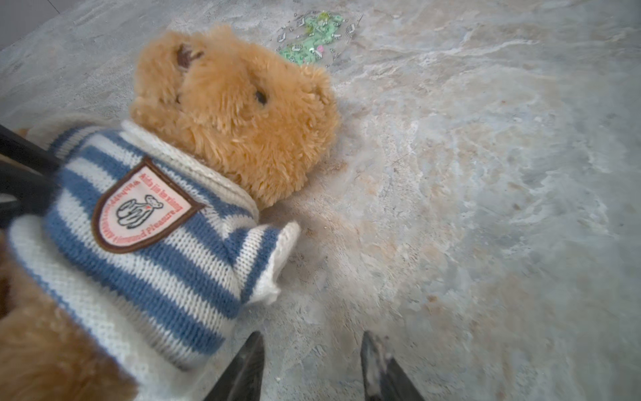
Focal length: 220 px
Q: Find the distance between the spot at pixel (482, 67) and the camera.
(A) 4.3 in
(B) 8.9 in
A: (B) 8.9 in
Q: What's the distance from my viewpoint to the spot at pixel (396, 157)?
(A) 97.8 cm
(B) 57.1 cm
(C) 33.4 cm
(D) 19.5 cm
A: (D) 19.5 cm
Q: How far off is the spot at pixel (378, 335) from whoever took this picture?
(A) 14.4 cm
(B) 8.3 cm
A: (A) 14.4 cm
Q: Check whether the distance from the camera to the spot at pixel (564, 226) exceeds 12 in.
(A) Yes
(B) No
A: (B) No
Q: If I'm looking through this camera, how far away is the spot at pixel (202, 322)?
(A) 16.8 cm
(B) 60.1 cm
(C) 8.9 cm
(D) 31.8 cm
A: (C) 8.9 cm
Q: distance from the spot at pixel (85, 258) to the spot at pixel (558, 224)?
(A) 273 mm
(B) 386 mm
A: (A) 273 mm
